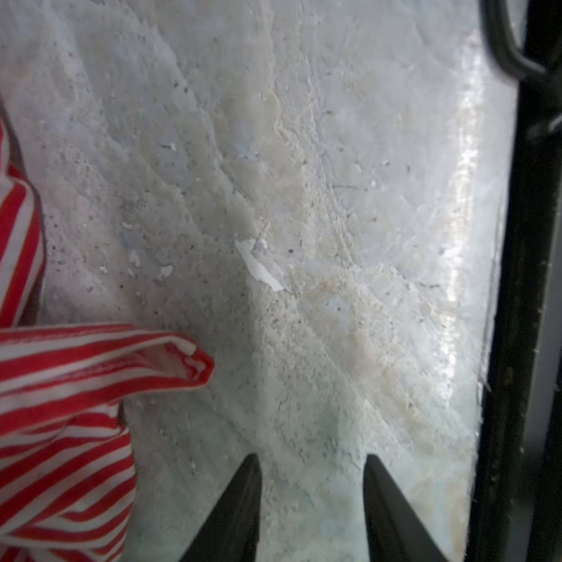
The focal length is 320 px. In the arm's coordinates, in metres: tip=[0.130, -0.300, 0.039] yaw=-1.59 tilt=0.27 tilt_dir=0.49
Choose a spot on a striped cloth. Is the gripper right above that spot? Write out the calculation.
Striped cloth: at (0, 457)
Spot straight below the gripper: (321, 400)
Offset right in the image ~ -0.099 m
Offset up in the image ~ -0.002 m
Image right, in the arm's axes = (cos(yaw), sin(yaw)) = (cos(-1.59), sin(-1.59)) = (-0.019, -1.000)
Image up, in the arm's axes = (-sin(yaw), cos(yaw)) = (1.000, -0.019)
Move = offset right * image right + offset up * image up = -0.099 * (-0.019, -1.000) + (-0.002) * (1.000, -0.019) = (0.000, 0.099) m
Target = tip + move = (0.130, -0.300) + (0.000, 0.099) = (0.130, -0.201) m
Distance to move = sqrt(0.000**2 + 0.099**2) = 0.099 m
Lined up (within 0.02 m)? 0.099 >= 0.02, so no
